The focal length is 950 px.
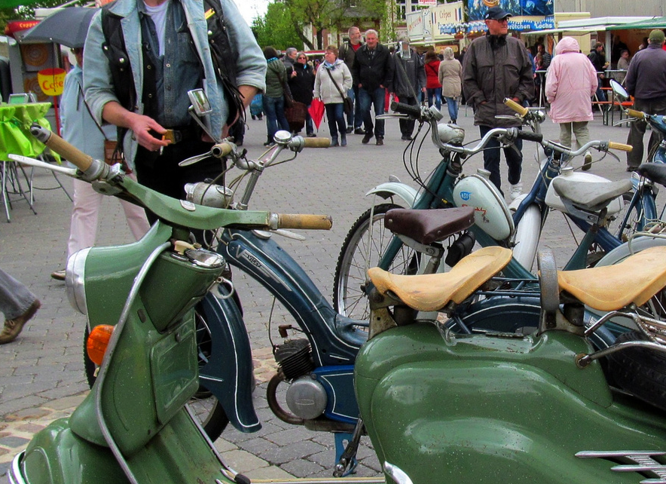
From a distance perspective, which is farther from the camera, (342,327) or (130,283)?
(342,327)

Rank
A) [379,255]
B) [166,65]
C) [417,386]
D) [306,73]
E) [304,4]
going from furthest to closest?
[304,4]
[306,73]
[379,255]
[166,65]
[417,386]

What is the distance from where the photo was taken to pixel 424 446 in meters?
2.39

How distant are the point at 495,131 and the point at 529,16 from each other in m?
29.2

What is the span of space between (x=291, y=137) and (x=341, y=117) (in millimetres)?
14176

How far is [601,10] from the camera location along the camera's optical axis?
46.1 m

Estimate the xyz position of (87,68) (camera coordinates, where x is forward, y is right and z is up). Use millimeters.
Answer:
(4307, -1079, 765)

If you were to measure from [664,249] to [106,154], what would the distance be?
3.75 m

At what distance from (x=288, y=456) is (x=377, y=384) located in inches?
58.5

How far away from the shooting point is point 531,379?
2.38 metres

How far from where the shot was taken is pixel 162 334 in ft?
8.67

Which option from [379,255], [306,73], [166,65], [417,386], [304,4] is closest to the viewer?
[417,386]

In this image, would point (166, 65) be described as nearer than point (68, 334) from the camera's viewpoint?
Yes

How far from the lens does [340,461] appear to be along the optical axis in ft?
10.8

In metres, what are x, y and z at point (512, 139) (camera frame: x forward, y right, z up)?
(5.15, 0.98, 0.56)

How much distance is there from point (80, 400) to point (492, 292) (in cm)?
270

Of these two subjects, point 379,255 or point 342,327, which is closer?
point 342,327

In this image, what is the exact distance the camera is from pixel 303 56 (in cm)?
2197

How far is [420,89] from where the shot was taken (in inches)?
875

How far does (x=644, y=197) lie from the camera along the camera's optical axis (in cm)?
509

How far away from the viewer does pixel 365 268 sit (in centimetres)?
526

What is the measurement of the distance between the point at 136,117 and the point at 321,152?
12.7 metres

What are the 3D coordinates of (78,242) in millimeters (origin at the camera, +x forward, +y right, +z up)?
(6480, -1691, -5)
